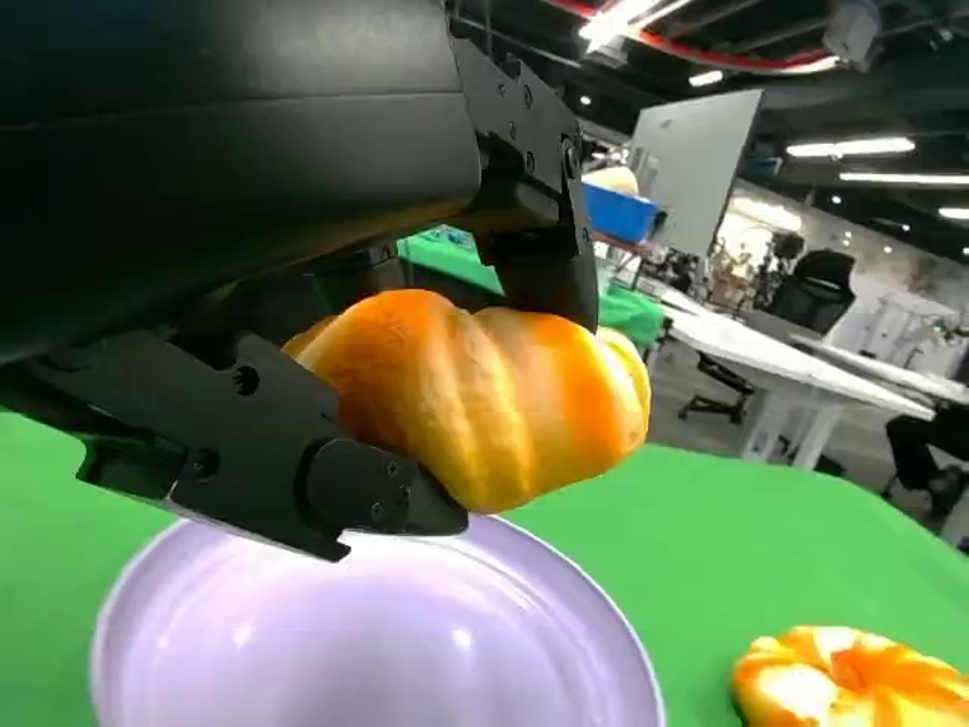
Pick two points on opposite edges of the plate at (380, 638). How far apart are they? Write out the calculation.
Actual size ≈ 19.2 cm
Edge pixels: (97, 621), (627, 621)
Size in pixels = 627 - 97 = 530 px
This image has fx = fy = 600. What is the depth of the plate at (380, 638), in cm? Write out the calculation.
Distance = focal length × actual size / size in pixels = 600 × 19.2 / 530 = 21.7 cm
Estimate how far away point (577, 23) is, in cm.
532.8
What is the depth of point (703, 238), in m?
1.297
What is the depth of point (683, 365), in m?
4.724
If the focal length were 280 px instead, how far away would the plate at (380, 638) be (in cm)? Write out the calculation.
Distance = focal length × actual size / size in pixels = 280 × 19.2 / 530 = 10.1 cm
